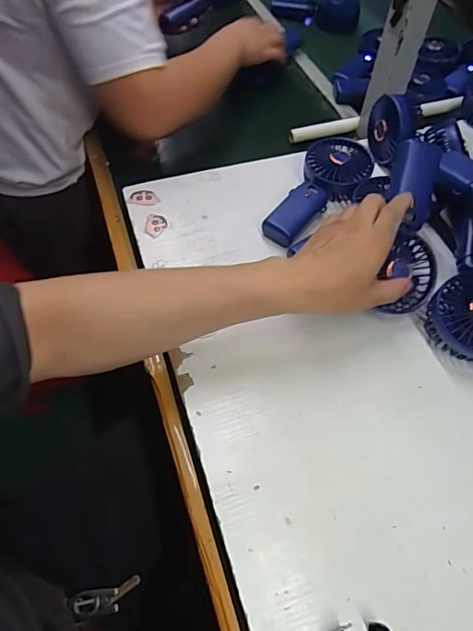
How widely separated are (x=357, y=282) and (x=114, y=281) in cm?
21.2

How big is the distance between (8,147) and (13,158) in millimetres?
17

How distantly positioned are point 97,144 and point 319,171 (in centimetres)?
34.7

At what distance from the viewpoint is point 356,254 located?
422 mm

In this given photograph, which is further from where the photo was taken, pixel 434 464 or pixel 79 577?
pixel 79 577

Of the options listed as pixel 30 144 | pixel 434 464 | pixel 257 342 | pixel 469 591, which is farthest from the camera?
pixel 30 144

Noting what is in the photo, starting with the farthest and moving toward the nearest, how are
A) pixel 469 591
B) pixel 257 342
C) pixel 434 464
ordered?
pixel 257 342, pixel 434 464, pixel 469 591

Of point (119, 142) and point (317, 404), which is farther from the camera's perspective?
point (119, 142)

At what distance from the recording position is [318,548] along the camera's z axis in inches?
15.28

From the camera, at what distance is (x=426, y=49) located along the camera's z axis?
0.86m

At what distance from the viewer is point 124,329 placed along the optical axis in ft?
1.25

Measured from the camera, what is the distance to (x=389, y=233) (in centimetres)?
42.6

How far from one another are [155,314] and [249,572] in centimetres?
21.7

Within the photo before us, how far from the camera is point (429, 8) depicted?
1.835 feet

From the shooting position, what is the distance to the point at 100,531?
540 mm

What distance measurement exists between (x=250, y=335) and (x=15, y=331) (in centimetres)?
23.5

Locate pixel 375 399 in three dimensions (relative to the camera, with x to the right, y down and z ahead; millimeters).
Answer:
(135, 81, 461)

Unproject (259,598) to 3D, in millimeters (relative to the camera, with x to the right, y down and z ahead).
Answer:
(17, 216, 365)

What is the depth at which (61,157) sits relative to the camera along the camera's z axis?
2.315 ft

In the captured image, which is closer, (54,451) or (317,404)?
(317,404)

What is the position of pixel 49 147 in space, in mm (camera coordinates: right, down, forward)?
(-287, -258, 696)

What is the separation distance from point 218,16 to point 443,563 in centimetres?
93.3

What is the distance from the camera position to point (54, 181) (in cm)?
73.7
